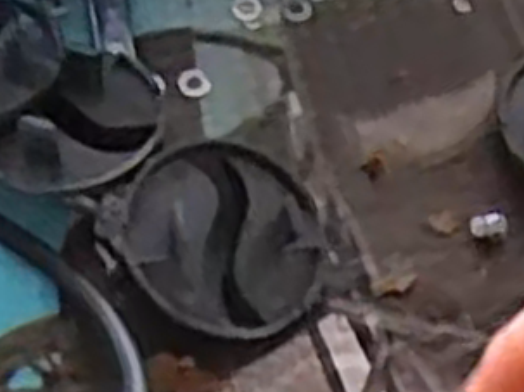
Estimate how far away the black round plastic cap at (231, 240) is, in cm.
35.2
